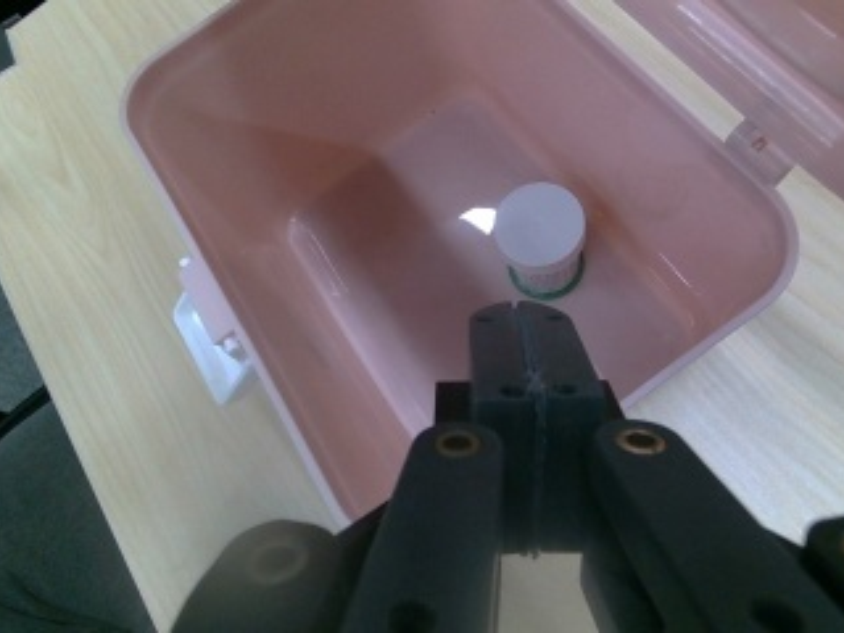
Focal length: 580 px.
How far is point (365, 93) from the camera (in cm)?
30.4
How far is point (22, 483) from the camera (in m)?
0.407
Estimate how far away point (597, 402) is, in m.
0.082
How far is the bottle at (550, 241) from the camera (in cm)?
25.3
